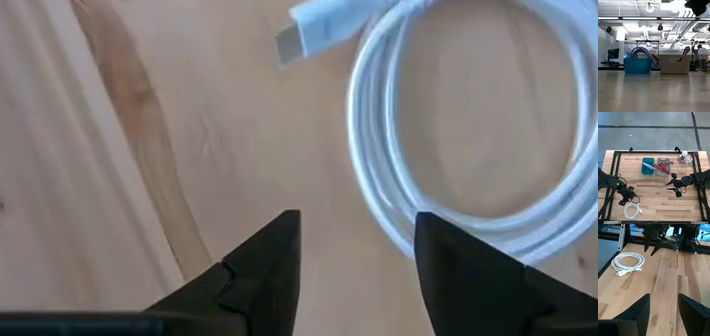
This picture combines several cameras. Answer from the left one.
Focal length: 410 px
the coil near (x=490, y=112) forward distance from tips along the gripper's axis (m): 0.100
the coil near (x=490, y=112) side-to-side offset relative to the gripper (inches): right: 2.8
